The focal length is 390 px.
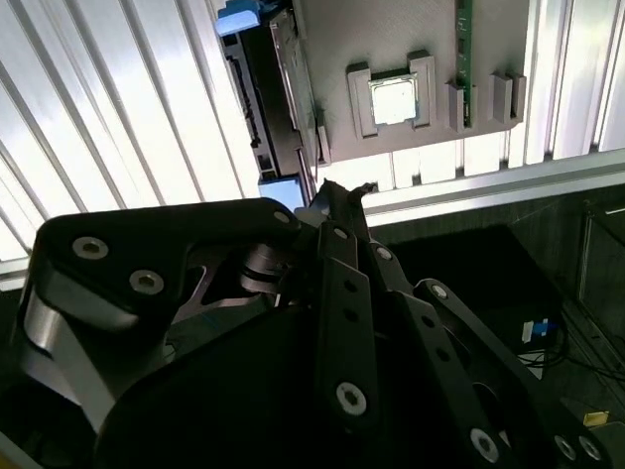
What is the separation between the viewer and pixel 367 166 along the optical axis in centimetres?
35.5

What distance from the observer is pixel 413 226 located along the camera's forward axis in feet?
4.334

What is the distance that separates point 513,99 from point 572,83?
0.063 meters

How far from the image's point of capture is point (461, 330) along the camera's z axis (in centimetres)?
10.8

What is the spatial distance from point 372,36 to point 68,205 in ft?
1.039

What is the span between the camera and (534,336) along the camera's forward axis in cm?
109.3

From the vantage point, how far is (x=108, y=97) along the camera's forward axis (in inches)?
12.64

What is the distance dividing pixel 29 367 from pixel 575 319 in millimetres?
1596

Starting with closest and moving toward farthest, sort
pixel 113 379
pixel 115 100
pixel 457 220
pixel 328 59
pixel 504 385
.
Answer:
pixel 113 379 → pixel 504 385 → pixel 328 59 → pixel 115 100 → pixel 457 220

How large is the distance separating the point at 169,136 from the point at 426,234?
1.125 meters

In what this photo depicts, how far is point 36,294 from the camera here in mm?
72

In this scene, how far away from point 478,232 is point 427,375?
4.417 feet

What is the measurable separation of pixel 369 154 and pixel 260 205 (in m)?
0.244

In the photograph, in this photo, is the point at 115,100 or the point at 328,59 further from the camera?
the point at 115,100

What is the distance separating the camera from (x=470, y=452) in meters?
0.062

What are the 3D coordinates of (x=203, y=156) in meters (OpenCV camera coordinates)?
(-0.097, -0.070, 0.350)

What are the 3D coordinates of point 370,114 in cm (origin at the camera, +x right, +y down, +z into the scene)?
(4.6, -9.6, 31.2)

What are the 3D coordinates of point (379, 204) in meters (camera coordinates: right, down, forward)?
(0.064, -0.029, 0.377)

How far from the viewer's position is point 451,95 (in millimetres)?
302

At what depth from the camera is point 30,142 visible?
34.1cm

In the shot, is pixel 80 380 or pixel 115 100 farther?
pixel 115 100

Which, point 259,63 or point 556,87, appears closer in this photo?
point 259,63

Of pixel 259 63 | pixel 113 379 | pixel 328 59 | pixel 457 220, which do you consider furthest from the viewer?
pixel 457 220
